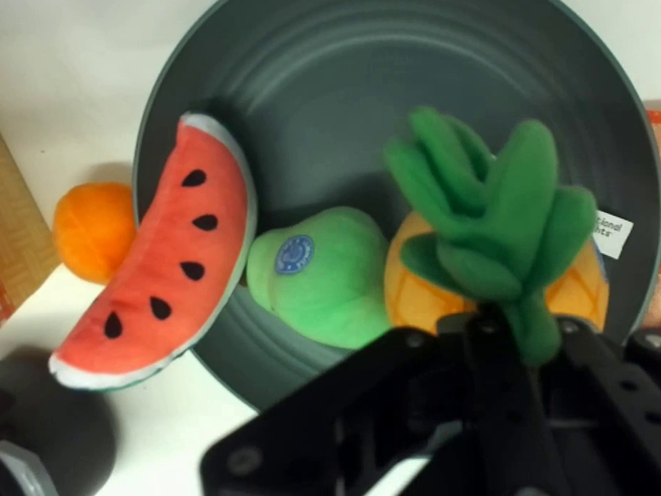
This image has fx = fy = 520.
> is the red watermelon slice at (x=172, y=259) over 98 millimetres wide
No
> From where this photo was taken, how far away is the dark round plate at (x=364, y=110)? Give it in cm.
Roughly 25.4 centimetres from the viewpoint.
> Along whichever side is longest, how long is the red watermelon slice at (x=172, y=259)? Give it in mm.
around 121 millimetres
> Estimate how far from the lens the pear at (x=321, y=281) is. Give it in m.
Maybe 0.225 metres.
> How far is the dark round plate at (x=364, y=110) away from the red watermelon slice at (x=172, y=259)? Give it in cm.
roughly 11.3 centimetres
